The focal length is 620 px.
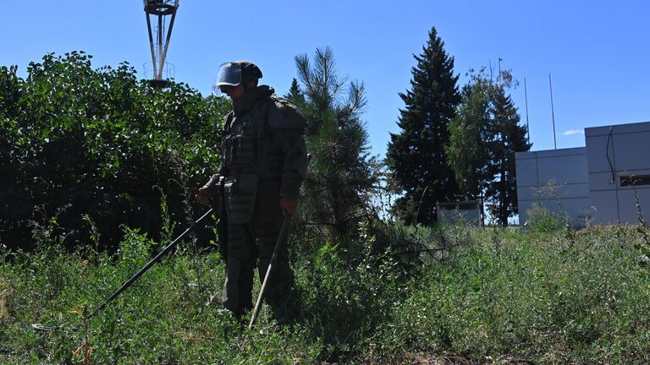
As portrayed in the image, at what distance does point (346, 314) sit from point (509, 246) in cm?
421

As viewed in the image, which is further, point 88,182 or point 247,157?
point 88,182

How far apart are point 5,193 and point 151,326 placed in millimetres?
3950

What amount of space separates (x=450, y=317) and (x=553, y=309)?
2.19ft

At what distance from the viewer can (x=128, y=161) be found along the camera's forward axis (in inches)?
336

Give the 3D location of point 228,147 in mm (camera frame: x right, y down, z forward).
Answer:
(-707, -259, 4566)

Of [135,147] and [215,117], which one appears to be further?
[215,117]

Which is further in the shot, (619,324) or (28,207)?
(28,207)

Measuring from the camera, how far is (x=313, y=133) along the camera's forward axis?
7254mm

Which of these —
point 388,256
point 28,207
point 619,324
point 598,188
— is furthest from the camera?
point 598,188

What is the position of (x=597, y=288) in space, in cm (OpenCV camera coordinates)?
(183, 71, 416)

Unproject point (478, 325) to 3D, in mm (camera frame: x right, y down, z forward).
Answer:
(998, 932, 4027)

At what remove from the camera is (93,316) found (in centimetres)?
412

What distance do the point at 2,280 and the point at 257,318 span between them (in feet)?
10.1

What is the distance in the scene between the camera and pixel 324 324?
13.7ft

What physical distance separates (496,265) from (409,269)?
85 centimetres

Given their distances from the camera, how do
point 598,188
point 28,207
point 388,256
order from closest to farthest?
point 388,256, point 28,207, point 598,188

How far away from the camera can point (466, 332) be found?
3.97m

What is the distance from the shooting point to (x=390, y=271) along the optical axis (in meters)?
5.69

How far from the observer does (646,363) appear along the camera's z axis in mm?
3426

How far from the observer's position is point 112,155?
823cm

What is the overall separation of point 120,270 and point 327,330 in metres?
2.37

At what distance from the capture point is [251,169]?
14.6 feet
